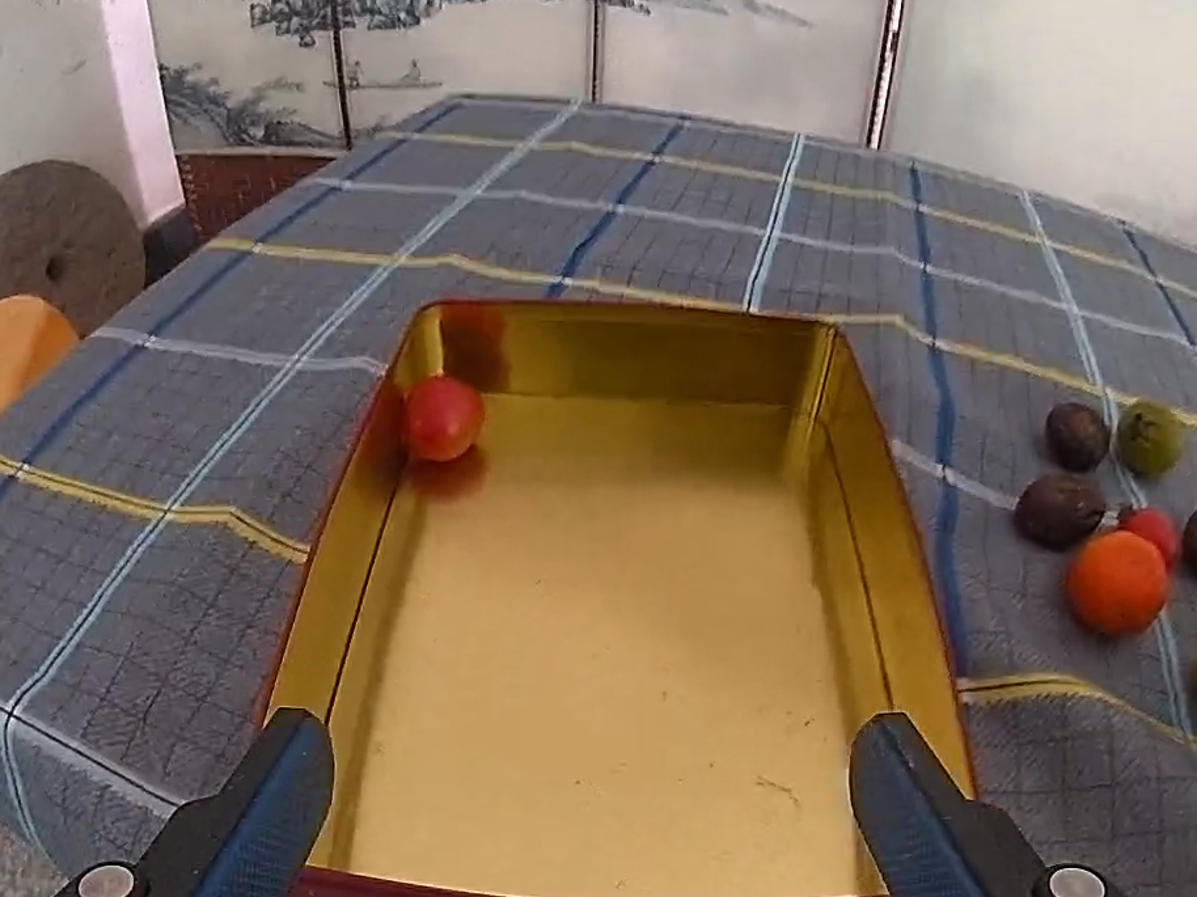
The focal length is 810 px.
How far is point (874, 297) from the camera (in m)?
0.43
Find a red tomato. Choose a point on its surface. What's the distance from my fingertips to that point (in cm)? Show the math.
Where the fingertips would meet: pixel (585, 711), depth ≈ 13.1 cm
Red tomato: pixel (441, 417), depth ≈ 30.4 cm
Forward = object depth - fingertip depth = 30.4 - 13.1 = 17.3 cm
Right of the fingertips ≈ -5.5 cm
Down from the fingertips ≈ -6.7 cm
Distance = sqrt(forward^2 + right^2 + down^2) = sqrt(17.3^2 + (-5.5)^2 + (-6.7)^2) = 19.4 cm
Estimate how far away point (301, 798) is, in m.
0.10
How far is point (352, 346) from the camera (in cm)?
38.2
